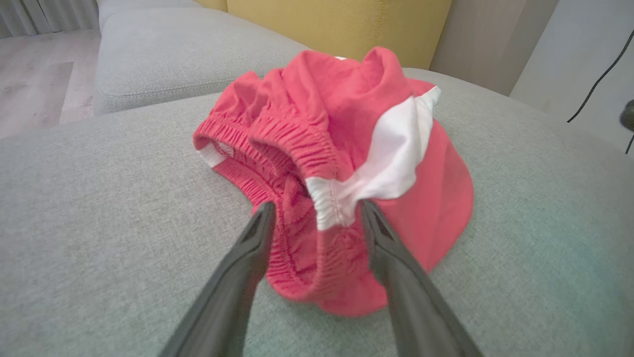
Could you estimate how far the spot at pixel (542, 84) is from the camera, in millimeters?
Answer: The depth is 768 millimeters.
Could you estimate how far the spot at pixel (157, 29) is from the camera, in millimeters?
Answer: The depth is 668 millimeters.
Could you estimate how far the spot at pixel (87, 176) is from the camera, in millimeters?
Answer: The depth is 177 millimeters.
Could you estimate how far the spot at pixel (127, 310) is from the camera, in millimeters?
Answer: The depth is 114 millimeters.
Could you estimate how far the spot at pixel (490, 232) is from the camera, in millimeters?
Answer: The depth is 178 millimeters.
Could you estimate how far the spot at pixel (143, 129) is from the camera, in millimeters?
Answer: The depth is 236 millimeters.
